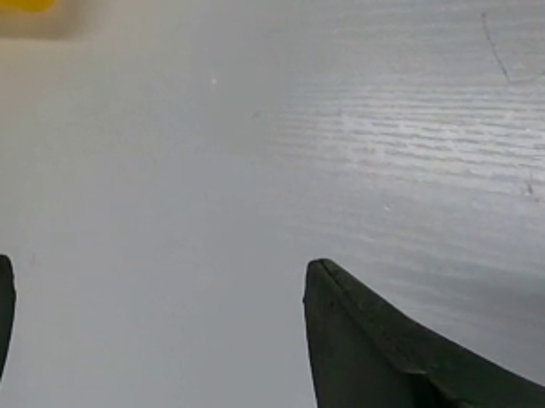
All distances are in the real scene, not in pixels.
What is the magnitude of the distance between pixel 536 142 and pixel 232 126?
111 mm

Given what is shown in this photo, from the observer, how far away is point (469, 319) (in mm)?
217

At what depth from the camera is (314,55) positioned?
249 mm

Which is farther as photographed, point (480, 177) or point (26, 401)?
point (26, 401)

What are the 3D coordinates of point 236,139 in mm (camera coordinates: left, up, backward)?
(14, 25, -271)

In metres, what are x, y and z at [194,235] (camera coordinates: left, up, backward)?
(0.032, -0.013, -0.285)

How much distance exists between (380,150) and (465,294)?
5.2cm

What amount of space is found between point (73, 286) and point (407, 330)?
25.6 cm

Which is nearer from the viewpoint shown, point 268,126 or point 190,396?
point 268,126

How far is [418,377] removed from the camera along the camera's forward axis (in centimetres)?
8.7

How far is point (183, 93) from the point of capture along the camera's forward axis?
11.35 inches

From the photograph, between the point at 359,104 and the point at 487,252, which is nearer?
the point at 487,252

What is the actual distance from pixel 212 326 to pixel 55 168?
0.404 ft

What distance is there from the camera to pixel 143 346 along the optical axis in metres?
0.303

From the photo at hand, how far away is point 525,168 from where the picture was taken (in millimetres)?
207

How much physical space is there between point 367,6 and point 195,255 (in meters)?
0.115

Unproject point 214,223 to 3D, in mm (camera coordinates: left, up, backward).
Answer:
(23, -7, -279)

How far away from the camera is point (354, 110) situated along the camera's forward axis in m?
0.240

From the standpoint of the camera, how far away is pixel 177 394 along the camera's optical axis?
29.0cm

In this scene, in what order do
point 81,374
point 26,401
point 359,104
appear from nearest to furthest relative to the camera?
point 359,104 → point 81,374 → point 26,401

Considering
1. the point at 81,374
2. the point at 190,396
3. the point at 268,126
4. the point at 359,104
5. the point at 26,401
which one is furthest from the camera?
the point at 26,401

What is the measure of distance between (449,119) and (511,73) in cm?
2.2

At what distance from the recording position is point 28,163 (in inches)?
14.02
